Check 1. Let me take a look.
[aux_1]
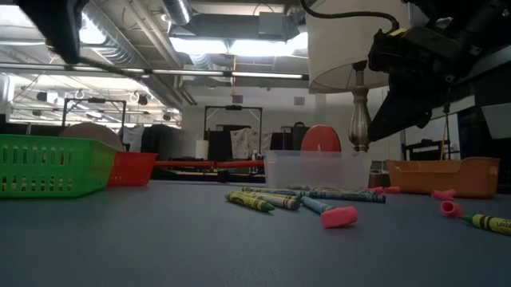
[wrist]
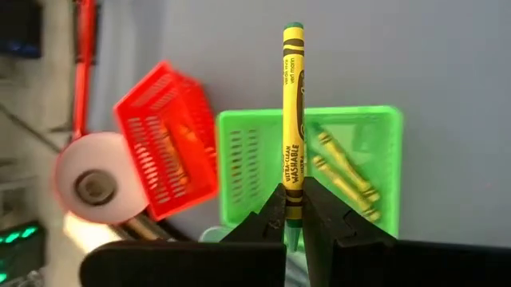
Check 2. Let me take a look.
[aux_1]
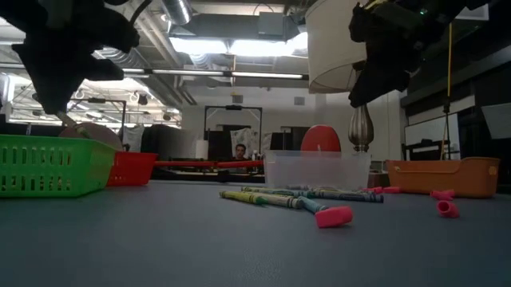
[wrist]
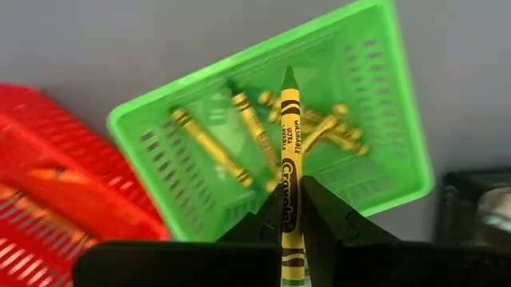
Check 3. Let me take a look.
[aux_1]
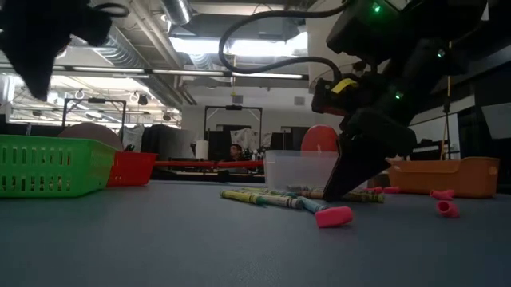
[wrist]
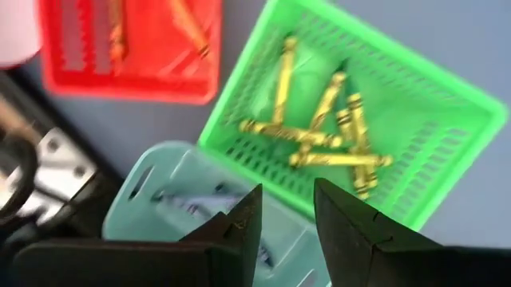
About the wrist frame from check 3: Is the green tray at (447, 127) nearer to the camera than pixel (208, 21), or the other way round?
the green tray at (447, 127)
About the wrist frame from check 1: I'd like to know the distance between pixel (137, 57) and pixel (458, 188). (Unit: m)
0.411 m
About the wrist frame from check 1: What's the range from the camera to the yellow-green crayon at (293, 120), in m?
0.089 m
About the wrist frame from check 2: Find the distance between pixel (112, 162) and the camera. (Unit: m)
0.179 m
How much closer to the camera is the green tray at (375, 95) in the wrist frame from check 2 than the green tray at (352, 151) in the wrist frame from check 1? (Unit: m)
0.084 m
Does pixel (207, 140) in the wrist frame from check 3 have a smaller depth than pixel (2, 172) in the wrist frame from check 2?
yes
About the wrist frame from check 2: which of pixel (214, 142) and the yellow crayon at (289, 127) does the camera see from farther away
pixel (214, 142)
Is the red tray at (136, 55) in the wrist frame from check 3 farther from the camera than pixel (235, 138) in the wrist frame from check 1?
no
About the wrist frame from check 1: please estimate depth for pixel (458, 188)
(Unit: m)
0.205 m
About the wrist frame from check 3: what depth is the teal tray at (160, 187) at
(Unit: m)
0.229 m
